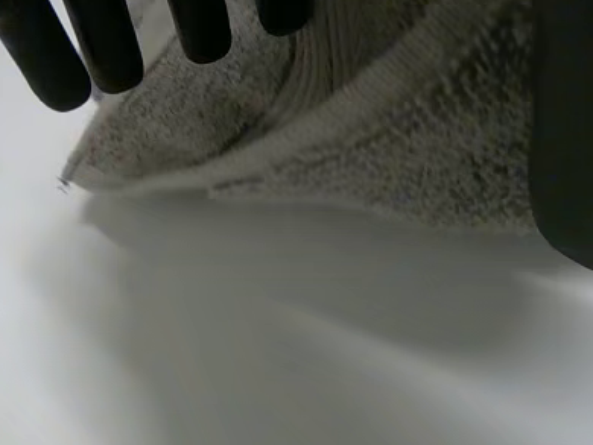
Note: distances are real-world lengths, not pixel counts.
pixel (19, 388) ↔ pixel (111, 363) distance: 3 cm
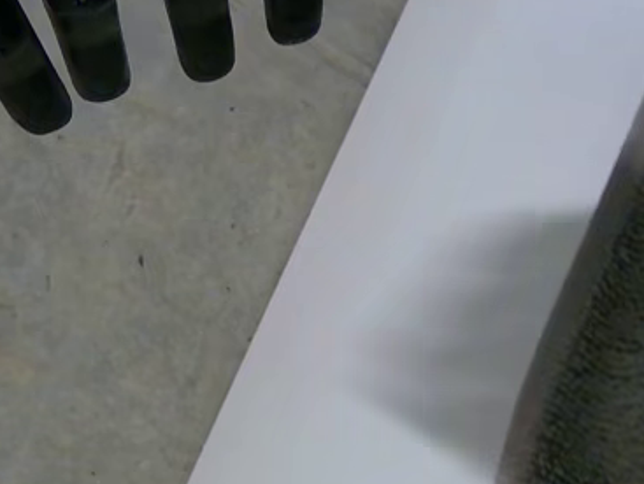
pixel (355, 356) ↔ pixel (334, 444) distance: 4 cm
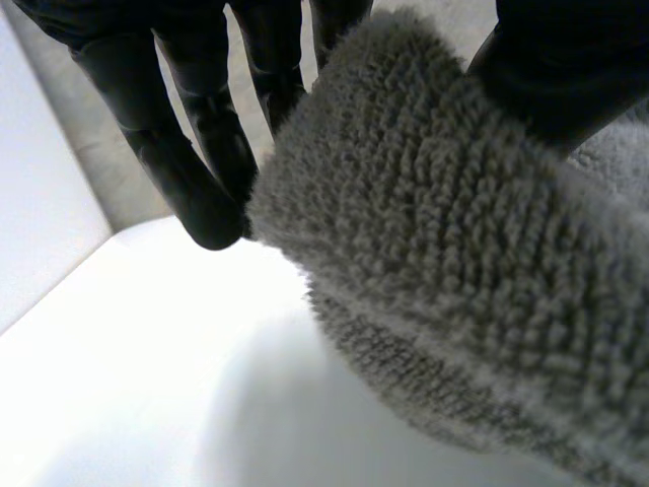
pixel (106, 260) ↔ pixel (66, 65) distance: 29 cm
